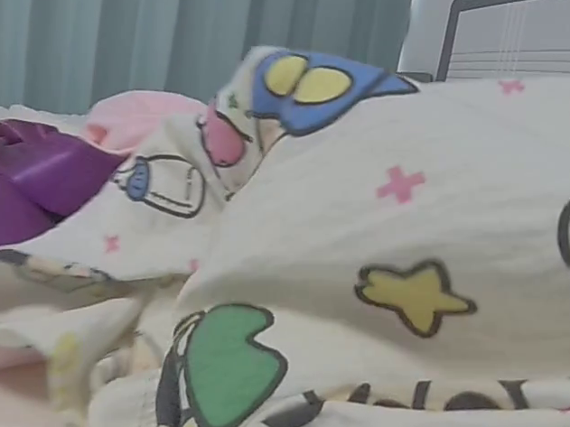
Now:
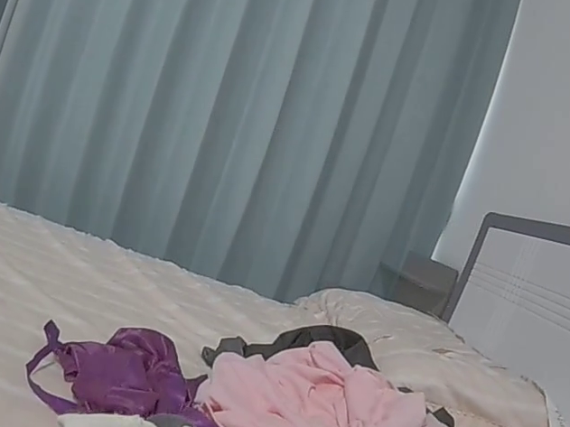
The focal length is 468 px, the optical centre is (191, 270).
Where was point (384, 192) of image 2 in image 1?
[330, 6]
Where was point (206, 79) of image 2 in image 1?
out of view
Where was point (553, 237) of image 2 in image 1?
out of view
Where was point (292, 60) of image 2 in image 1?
out of view
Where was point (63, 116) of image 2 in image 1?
out of view
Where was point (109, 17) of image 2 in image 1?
out of view
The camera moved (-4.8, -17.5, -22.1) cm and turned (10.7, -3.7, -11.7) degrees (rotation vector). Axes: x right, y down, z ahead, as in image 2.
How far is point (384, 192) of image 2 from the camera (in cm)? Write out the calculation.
In image 1: (330, 6)
Lens distortion: too large to triangulate
Estimated depth ≈ 161.4 cm
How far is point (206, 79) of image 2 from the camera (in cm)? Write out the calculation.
In image 1: out of view, so can't triangulate
Estimated depth ≈ 150.6 cm
